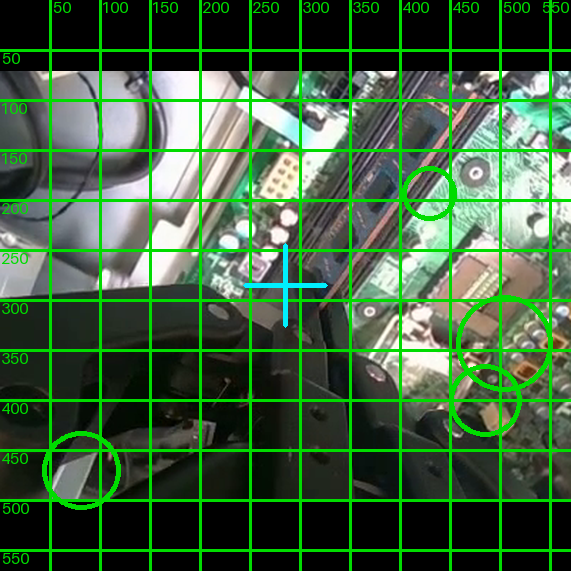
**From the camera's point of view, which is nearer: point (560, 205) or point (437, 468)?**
Point (437, 468).

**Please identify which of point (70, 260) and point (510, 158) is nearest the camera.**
Point (510, 158).

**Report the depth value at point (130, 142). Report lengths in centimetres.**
23.9cm.

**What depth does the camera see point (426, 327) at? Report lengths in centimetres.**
25.9cm.

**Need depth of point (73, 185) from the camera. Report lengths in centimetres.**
23.5cm.

